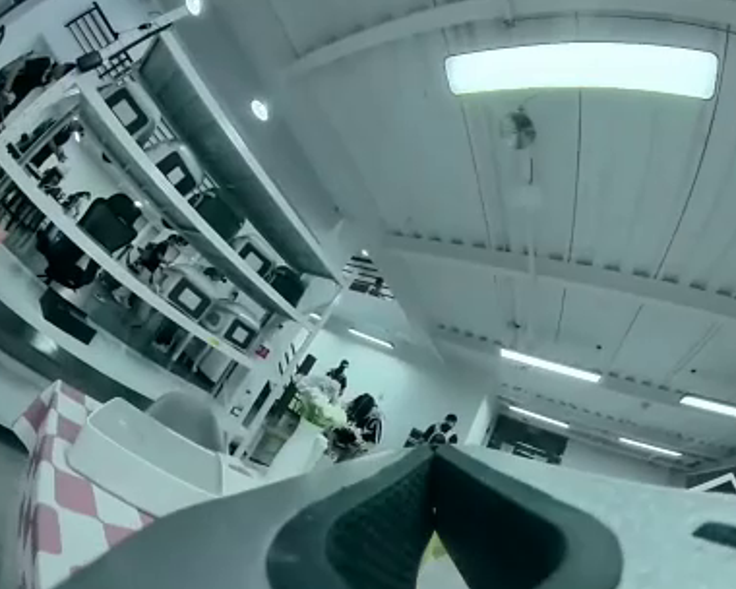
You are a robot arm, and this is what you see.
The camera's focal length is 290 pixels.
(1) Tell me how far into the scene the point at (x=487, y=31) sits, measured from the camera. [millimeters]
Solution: 1210 millimeters from the camera.
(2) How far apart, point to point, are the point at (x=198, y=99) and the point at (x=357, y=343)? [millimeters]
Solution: approx 5479 millimeters
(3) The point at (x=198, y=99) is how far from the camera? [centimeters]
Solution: The camera is 132.0 centimeters from the point at (x=198, y=99).
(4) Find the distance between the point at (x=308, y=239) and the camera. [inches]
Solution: That's 78.9 inches.
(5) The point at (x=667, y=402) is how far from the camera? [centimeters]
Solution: About 248.4 centimeters.
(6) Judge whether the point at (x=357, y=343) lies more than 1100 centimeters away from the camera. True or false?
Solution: false
